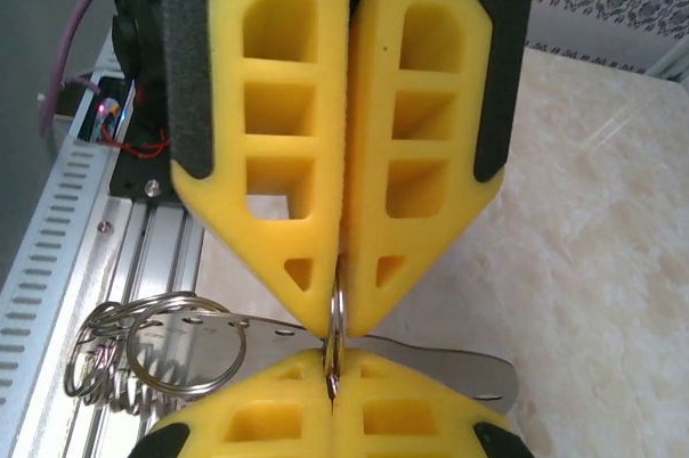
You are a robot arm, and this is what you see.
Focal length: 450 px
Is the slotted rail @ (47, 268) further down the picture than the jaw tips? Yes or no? no
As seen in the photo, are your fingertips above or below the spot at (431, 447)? above
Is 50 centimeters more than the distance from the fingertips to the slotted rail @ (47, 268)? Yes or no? yes
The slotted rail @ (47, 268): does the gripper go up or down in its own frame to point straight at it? down
